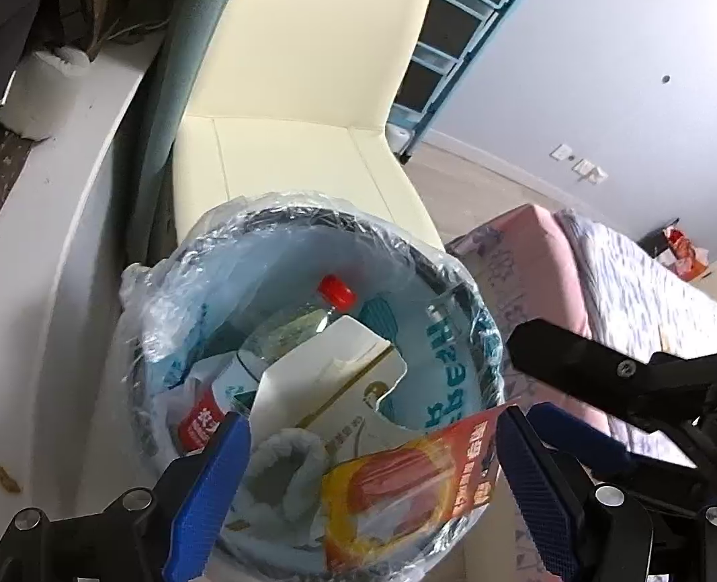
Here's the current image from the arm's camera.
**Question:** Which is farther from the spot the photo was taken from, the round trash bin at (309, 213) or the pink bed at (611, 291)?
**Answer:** pink bed

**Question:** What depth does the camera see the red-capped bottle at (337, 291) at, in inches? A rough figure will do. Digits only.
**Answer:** 13

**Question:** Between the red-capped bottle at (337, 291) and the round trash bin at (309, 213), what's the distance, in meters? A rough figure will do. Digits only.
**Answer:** 0.08

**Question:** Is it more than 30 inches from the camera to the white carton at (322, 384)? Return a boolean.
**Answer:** False

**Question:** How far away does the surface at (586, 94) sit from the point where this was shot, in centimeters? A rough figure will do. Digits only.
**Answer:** 149

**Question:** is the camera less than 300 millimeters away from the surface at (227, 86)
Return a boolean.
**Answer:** False

